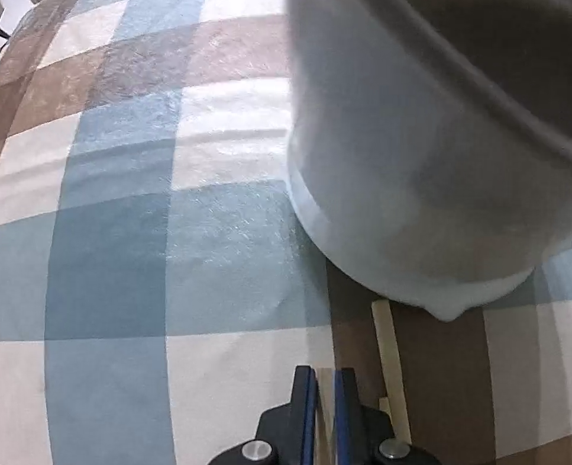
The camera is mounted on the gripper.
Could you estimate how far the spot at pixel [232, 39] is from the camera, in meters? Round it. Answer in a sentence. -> From the look of it, the spot at pixel [232, 39] is 0.21 metres from the camera.
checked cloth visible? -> Yes
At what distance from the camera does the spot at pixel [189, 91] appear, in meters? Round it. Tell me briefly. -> The depth of the spot at pixel [189, 91] is 0.19 metres.
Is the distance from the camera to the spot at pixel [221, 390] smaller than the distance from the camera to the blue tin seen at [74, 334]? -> I don't see a blue tin.
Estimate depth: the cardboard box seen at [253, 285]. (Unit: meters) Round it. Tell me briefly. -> I can't find the cardboard box in this picture.
